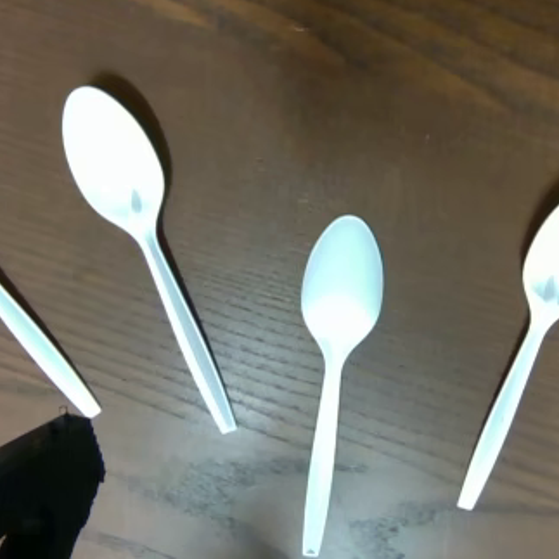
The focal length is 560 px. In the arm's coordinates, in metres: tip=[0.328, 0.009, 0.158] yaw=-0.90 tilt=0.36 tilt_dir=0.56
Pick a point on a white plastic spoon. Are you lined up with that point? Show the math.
White plastic spoon: at (343, 276)
Spot straight below the gripper: (336, 286)
Offset right in the image ≈ 0.003 m
Offset up in the image ≈ 0.005 m
Image right, in the arm's axes = (cos(yaw), sin(yaw)) = (cos(-0.90), sin(-0.90)) = (0.622, -0.783)
Image up, in the arm's axes = (-sin(yaw), cos(yaw)) = (0.783, 0.622)
Move = offset right × image right + offset up × image up = 0.003 × (0.622, -0.783) + 0.005 × (0.783, 0.622) = (0.006, 0.001) m
Target = tip + move = (0.328, 0.009) + (0.006, 0.001) = (0.334, 0.010) m
Length of the move = √(0.006² + 0.001²) = 0.006 m
Lined up (within 0.02 m)? 0.006 < 0.02, so yes
